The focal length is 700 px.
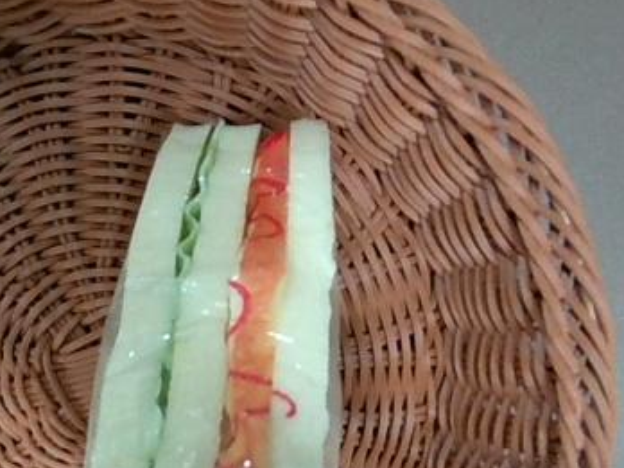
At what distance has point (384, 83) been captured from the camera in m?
0.189

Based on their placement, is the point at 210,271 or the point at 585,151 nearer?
the point at 210,271

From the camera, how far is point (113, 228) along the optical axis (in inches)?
8.61

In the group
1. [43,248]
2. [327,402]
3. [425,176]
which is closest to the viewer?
[327,402]

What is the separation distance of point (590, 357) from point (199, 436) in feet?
0.344

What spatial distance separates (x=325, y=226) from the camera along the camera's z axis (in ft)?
0.573

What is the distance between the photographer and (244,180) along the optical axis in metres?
0.184

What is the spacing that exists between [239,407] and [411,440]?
0.102 meters

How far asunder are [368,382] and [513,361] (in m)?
0.047

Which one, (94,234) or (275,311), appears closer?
(275,311)

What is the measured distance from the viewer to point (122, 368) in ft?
0.487

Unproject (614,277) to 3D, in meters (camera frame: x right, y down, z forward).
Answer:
(0.099, 0.015, 0.236)

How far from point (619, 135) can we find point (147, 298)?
160 mm

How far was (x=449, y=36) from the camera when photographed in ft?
0.568

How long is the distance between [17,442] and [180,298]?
0.378 ft

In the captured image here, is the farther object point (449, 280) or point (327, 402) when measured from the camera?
point (449, 280)

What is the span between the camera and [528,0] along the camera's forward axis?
8.90 inches

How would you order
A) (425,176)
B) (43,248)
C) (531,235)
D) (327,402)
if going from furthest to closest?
(43,248) → (425,176) → (531,235) → (327,402)

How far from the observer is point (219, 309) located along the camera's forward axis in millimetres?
156

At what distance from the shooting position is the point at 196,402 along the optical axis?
0.465ft

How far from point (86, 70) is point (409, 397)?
0.145 m

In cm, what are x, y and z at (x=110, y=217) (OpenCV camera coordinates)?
(-6.4, -0.5, 21.8)

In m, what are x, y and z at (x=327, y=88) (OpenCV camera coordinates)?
(0.004, -0.041, 0.202)
